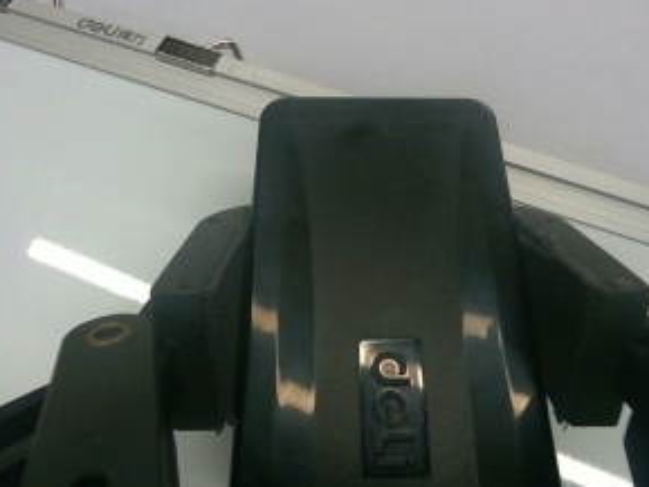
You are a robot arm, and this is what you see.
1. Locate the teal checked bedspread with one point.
Not visible
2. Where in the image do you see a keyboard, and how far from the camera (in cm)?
Keyboard not visible
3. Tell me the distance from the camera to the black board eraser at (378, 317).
8 cm
